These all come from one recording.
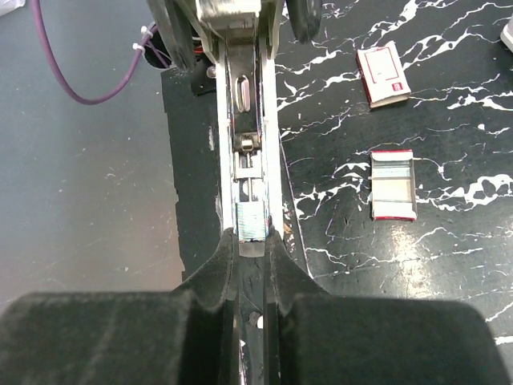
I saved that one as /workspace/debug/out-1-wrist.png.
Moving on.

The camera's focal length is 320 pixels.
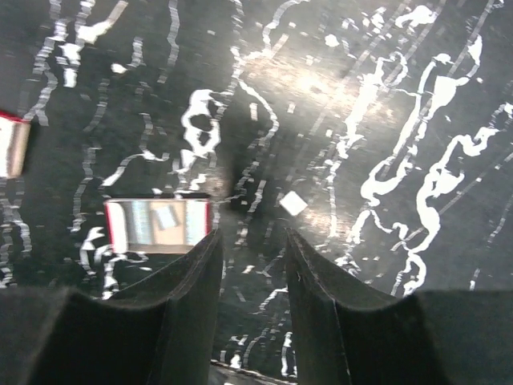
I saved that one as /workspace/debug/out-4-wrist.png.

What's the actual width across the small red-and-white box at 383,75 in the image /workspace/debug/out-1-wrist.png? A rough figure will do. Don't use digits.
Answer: Four centimetres.
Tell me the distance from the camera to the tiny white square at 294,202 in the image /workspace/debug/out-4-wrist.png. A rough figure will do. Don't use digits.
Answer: Twenty-two centimetres.
